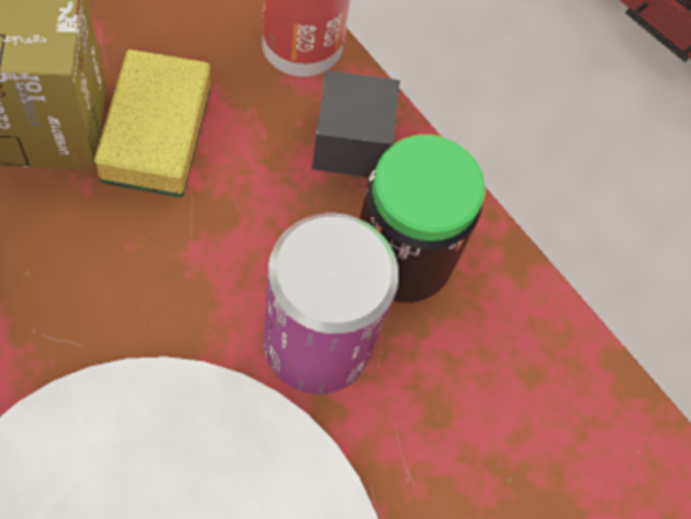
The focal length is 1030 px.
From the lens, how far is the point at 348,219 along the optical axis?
0.54 meters

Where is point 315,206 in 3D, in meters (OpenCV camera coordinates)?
(-0.020, -0.035, 0.678)

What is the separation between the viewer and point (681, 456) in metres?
0.64

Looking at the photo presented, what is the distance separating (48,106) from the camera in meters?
0.60

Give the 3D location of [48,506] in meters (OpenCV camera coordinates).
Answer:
(-0.170, 0.142, 0.582)

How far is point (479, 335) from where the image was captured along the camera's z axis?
0.65 metres

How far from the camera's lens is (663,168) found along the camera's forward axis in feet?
5.03

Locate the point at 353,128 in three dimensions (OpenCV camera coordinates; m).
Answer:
(0.005, -0.082, 0.648)

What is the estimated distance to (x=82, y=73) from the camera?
1.965 ft

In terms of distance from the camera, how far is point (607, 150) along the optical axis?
1.53m

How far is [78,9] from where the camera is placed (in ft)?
1.91

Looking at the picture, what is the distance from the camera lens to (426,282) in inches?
24.53
